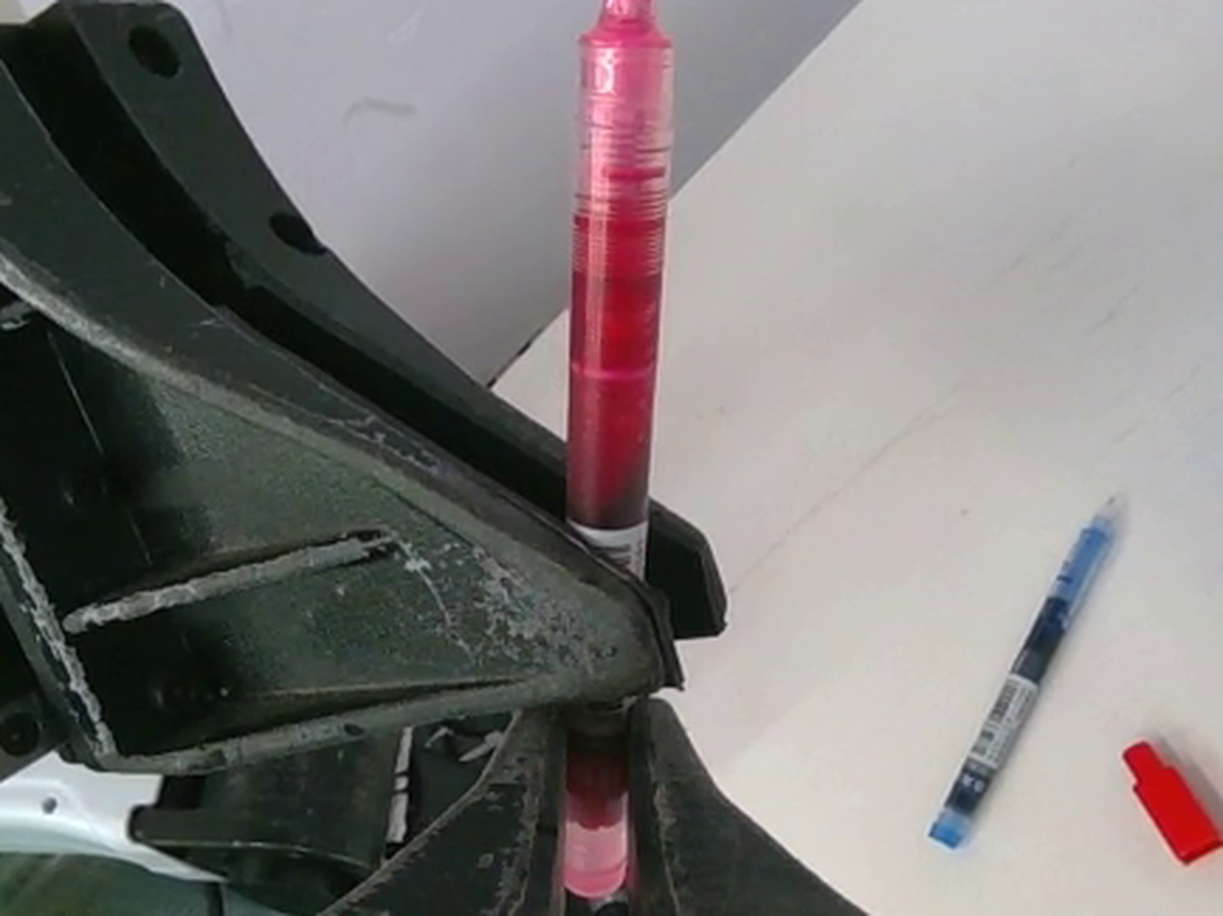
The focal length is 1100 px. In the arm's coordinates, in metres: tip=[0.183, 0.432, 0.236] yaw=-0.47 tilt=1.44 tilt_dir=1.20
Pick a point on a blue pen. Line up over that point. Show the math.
Blue pen: at (1091, 548)
Where the gripper would land: (601, 713)
Gap right in the image ≈ 0.022 m
Gap up in the image ≈ 0.124 m
Image right, in the arm's axes = (cos(yaw), sin(yaw)) = (cos(-0.47), sin(-0.47)) = (0.892, -0.453)
Image up, in the arm's axes = (-sin(yaw), cos(yaw)) = (0.453, 0.892)
Move = gap right × image right + gap up × image up = 0.022 × (0.892, -0.453) + 0.124 × (0.453, 0.892) = (0.076, 0.101) m
New position = tip + move = (0.183, 0.432) + (0.076, 0.101) = (0.259, 0.533) m
Length of the move = √(0.076² + 0.101²) = 0.126 m
Lined up before moving (within 0.02 m)? 0.126 ≥ 0.02, so no
